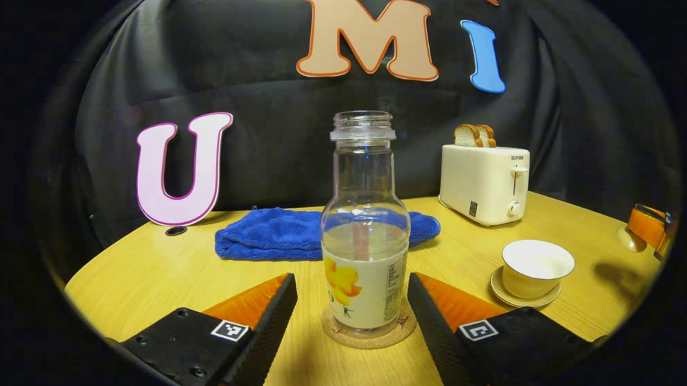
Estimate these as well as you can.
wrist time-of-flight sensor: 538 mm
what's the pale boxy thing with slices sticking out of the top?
a toaster with bread in it
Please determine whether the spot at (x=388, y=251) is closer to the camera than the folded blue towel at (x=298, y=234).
yep
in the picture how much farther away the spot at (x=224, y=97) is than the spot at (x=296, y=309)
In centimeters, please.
24.1cm
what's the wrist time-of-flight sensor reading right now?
the wrist time-of-flight sensor reads 538 mm.
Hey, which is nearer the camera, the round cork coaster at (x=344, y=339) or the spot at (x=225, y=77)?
the round cork coaster at (x=344, y=339)
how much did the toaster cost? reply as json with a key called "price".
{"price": "can't tell from the photo"}
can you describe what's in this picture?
a gripper is reaching toward a clear bottle on a wooden table, with a blue cloth, a toaster and a small white cup nearby and big colourful letters against a black backdrop.
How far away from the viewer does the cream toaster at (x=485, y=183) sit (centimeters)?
36.7cm
